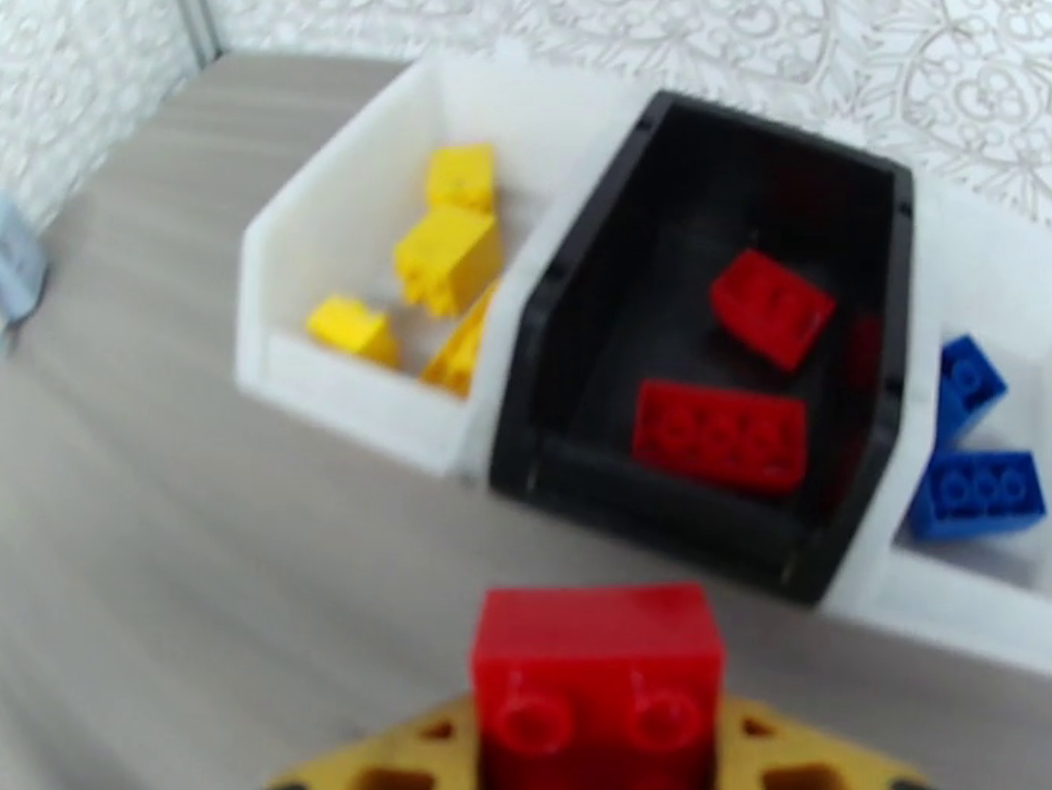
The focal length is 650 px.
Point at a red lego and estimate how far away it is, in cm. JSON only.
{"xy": [764, 303], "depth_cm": 27.1}
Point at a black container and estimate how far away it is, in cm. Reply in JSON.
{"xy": [704, 182], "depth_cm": 28.2}
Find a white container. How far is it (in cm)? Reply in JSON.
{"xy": [327, 235], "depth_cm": 25.4}
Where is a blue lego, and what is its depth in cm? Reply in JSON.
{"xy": [974, 492], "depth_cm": 22.3}
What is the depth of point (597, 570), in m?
0.234
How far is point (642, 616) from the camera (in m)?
0.082
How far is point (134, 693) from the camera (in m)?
0.193
